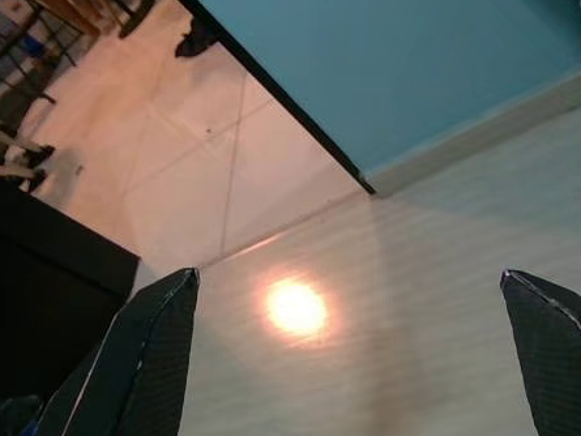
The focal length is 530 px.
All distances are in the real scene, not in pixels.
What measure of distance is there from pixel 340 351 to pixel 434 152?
1.356ft

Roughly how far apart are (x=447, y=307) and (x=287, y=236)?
18.80 inches

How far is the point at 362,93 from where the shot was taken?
905 mm

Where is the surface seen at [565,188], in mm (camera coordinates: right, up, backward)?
(445, 47, -835)

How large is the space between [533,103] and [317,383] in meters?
0.619

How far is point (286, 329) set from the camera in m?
1.062

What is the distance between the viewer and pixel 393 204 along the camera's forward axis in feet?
3.519

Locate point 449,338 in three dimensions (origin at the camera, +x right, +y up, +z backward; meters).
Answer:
(0.249, -0.190, -0.817)

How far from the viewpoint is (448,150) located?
993 millimetres

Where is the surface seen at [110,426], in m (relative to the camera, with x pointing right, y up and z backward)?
(-0.022, -0.026, -0.066)

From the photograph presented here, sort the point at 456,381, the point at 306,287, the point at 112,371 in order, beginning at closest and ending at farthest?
the point at 112,371, the point at 456,381, the point at 306,287

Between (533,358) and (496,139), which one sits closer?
(533,358)

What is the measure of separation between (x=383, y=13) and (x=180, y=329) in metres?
0.792

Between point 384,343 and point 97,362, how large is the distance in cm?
85.4

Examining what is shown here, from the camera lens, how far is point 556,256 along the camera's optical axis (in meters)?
0.784

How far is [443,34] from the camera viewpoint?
0.816m

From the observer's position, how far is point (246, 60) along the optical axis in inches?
34.69

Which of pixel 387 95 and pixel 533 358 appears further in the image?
pixel 387 95

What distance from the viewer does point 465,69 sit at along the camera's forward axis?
86.1cm

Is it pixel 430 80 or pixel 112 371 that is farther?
pixel 430 80

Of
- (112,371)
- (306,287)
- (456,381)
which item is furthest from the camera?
(306,287)

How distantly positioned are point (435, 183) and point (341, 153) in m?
0.196

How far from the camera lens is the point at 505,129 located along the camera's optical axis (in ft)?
3.117
